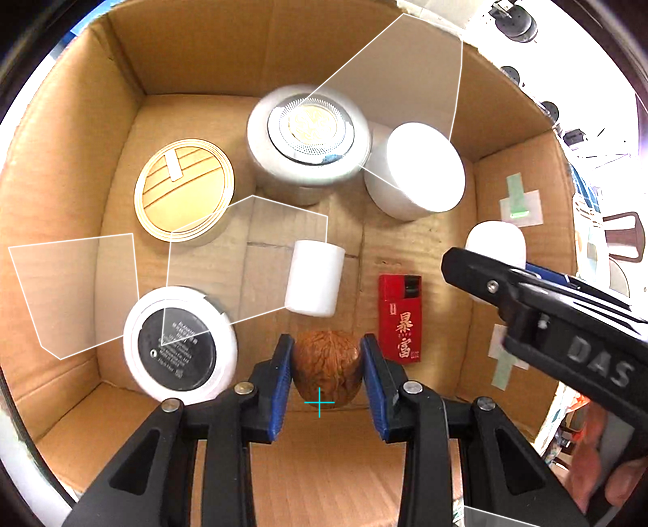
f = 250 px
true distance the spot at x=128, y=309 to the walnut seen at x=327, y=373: 6.0 in
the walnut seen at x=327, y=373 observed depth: 3.9 in
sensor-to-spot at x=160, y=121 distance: 5.4 in
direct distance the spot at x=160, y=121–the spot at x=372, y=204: 7.4 in
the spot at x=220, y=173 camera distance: 5.1 in
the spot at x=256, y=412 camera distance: 2.6 in
